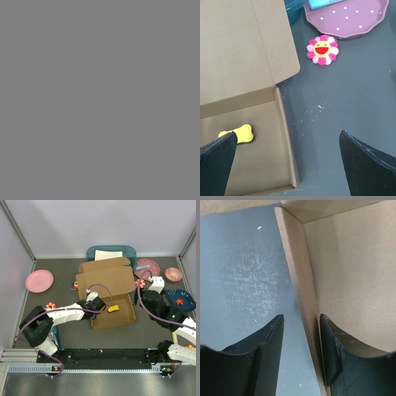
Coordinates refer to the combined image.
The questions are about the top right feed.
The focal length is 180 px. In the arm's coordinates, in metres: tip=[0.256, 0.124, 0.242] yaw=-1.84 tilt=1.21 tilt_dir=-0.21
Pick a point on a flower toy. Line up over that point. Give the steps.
Flower toy: at (322, 50)
Where the gripper would land: (305, 159)
Gap right in the picture ≈ 0.046 m
Gap up in the picture ≈ 0.234 m
Picture right, in the arm's axes = (cos(yaw), sin(yaw)) = (cos(-1.84), sin(-1.84)) = (-0.266, -0.964)
Picture up, in the arm's axes = (-sin(yaw), cos(yaw)) = (0.964, -0.266)
Move = gap right × picture right + gap up × picture up = 0.046 × (-0.266, -0.964) + 0.234 × (0.964, -0.266) = (0.213, -0.107) m
Target = tip + move = (0.256, 0.124) + (0.213, -0.107) = (0.469, 0.017) m
Length of the move = √(0.213² + (-0.107)²) = 0.238 m
Lined up before the move (within 0.02 m)? 0.238 ≥ 0.02, so no
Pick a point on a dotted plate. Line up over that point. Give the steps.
Dotted plate: at (348, 18)
Where the gripper would land: (305, 159)
Gap right in the picture ≈ 0.111 m
Gap up in the picture ≈ 0.323 m
Picture right, in the arm's axes = (cos(yaw), sin(yaw)) = (cos(-1.84), sin(-1.84)) = (-0.266, -0.964)
Picture up, in the arm's axes = (-sin(yaw), cos(yaw)) = (0.964, -0.266)
Move = gap right × picture right + gap up × picture up = 0.111 × (-0.266, -0.964) + 0.323 × (0.964, -0.266) = (0.282, -0.193) m
Target = tip + move = (0.256, 0.124) + (0.282, -0.193) = (0.538, -0.069) m
Length of the move = √(0.282² + (-0.193)²) = 0.342 m
Lined up before the move (within 0.02 m)? 0.342 ≥ 0.02, so no
